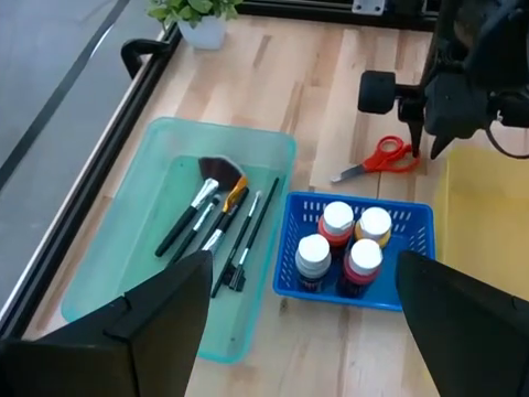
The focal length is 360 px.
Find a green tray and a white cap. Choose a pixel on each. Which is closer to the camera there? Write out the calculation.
Green tray: at (161, 185), depth ≈ 47.6 cm
White cap: at (366, 253), depth ≈ 30.8 cm
Comparison: 30.8 < 47.6
Closer to the camera: white cap
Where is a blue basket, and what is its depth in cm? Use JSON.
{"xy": [413, 218], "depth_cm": 38.8}
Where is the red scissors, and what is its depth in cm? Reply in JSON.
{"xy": [391, 152], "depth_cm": 46.6}
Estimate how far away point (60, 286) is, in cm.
41.7
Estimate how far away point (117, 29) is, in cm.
205.9
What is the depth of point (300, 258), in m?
0.32
